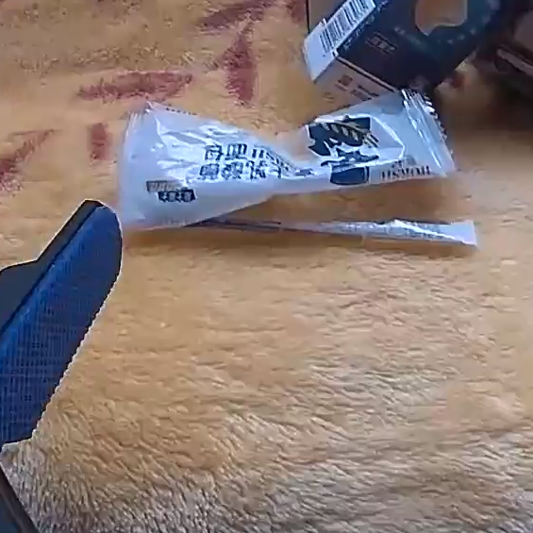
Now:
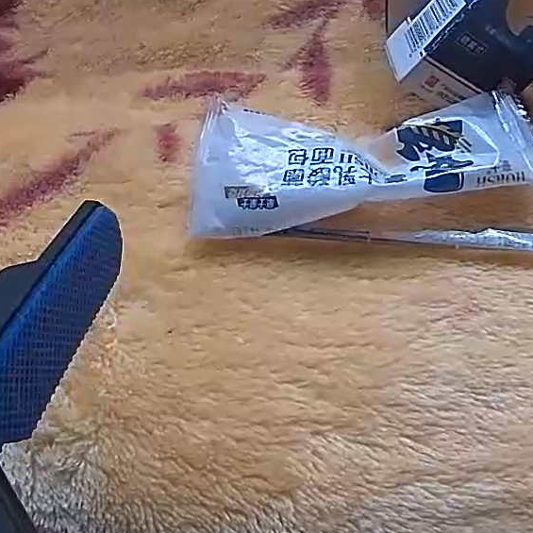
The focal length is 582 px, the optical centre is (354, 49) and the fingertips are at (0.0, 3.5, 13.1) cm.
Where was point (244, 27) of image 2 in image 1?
[175, 30]
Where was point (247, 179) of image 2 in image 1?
[167, 174]
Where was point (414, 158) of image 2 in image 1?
[325, 153]
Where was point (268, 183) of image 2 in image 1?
[186, 177]
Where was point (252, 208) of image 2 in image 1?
[171, 200]
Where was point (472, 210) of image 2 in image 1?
[379, 203]
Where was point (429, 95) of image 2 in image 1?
[343, 94]
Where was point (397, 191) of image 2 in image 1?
[306, 185]
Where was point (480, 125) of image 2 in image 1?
[388, 122]
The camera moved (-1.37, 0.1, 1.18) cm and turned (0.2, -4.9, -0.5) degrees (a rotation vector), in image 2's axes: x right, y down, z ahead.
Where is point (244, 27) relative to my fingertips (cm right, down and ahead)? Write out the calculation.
Same point in image 1: (175, 30)
Lens distortion: too large to triangulate
Depth ≈ 30.9 cm
Right of the camera = (x − centre x) × depth ÷ focal length = (244 − 354) × 30.9 ÷ 582 = -5.8 cm
Down from the camera = (y − centre y) × depth ÷ focal length = (27 − 49) × 30.9 ÷ 582 = -1.2 cm
From the fingertips = (right, down, depth) − fingertips = (-5.8, -1.2, 30.9) − (0.0, 3.5, 13.1) = (-5.8, -4.7, 17.8) cm
Between the fingers? no
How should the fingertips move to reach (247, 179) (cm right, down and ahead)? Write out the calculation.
Same point in image 1: (167, 174)
Lens distortion: too large to triangulate
Depth ≈ 18.5 cm
Right of the camera ≈ -3.5 cm
Down from the camera ≈ 4.3 cm
From the fingertips = (right, down, depth) − fingertips = (-3.5, 4.3, 18.5) − (0.0, 3.5, 13.1) = (-3.5, 0.8, 5.4) cm
Between the fingers? no
